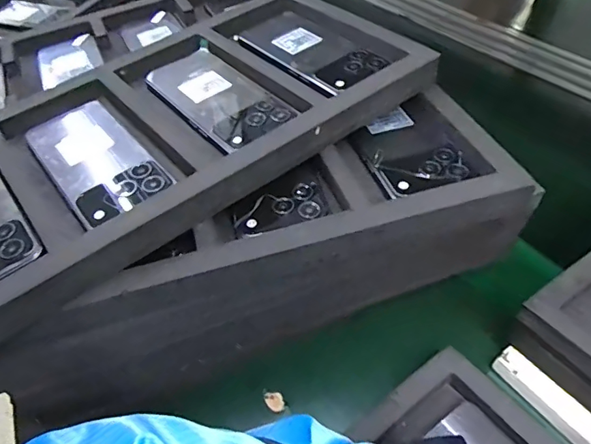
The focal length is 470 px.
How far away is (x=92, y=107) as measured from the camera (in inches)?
17.63

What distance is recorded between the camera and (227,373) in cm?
46.2

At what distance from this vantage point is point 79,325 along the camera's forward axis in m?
0.32

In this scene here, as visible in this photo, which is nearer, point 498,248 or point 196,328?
point 196,328

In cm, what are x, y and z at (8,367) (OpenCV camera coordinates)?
(-20.8, 10.6, 32.6)

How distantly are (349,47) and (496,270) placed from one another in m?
0.26

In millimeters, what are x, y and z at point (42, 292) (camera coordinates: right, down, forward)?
(-162, 45, 289)

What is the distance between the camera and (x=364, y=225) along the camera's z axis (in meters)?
0.34

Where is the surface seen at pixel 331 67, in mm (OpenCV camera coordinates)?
(32, -143, 441)

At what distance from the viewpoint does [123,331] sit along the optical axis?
1.131ft

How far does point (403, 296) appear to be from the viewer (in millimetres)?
500

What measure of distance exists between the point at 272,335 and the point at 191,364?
7.9 cm

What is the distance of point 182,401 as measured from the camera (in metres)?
0.46

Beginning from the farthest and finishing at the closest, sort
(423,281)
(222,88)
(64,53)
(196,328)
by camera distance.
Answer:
1. (64,53)
2. (423,281)
3. (222,88)
4. (196,328)

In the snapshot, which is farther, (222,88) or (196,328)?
(222,88)

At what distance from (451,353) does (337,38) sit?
0.32 meters

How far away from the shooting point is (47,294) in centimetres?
29.3

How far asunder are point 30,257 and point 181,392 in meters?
0.21

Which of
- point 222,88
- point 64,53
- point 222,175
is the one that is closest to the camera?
point 222,175

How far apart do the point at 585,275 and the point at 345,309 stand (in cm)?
20.6

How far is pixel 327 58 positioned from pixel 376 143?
0.10m

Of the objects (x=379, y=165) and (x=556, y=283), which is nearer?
(x=379, y=165)

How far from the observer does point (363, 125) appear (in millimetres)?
416
